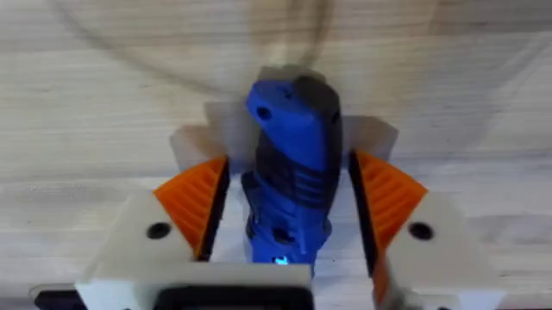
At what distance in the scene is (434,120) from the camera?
0.627 feet

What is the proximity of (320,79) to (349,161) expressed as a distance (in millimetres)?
59

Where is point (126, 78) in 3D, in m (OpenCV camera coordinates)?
(-0.084, -0.039, 0.171)

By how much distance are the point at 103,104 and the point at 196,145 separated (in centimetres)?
5.7

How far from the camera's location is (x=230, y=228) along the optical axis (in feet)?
0.832

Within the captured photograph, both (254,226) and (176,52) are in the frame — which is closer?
(176,52)

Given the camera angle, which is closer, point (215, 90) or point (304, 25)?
point (304, 25)

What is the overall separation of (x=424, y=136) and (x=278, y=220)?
0.107 m

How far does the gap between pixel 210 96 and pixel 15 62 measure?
102 millimetres

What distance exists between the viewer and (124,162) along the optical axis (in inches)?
8.20

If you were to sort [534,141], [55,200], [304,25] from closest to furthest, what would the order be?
[304,25] → [534,141] → [55,200]

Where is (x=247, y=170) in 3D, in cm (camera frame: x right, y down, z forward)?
(-2.2, 1.3, 21.4)

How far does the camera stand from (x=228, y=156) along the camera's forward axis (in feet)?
0.677

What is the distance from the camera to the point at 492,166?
0.705 feet

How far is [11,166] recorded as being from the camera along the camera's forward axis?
21.0 cm

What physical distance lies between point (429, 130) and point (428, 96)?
25 millimetres

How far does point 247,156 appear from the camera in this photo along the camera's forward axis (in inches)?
8.13

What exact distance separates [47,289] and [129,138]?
230mm

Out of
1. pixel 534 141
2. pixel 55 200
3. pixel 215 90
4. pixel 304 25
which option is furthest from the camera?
pixel 55 200

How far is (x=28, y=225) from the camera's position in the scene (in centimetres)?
24.8

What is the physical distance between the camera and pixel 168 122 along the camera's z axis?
0.190m

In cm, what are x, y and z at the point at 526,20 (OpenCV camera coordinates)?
(12.1, -6.4, 15.5)

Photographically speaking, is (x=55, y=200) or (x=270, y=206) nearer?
(x=270, y=206)
